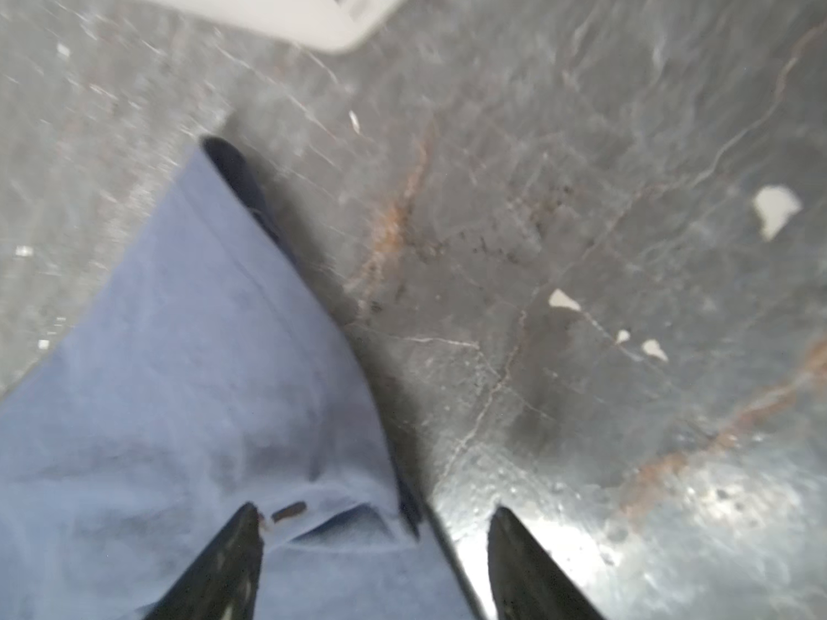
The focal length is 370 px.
From the white perforated plastic basket at (x=322, y=13), which vertical direction in the image leads to the cloth at (x=196, y=405)? Say up or down. Down
Should the robot move its gripper left or right to line up with the white perforated plastic basket at (x=322, y=13)? Left
Is the cloth at (x=196, y=405) to the left of the fingers? Yep
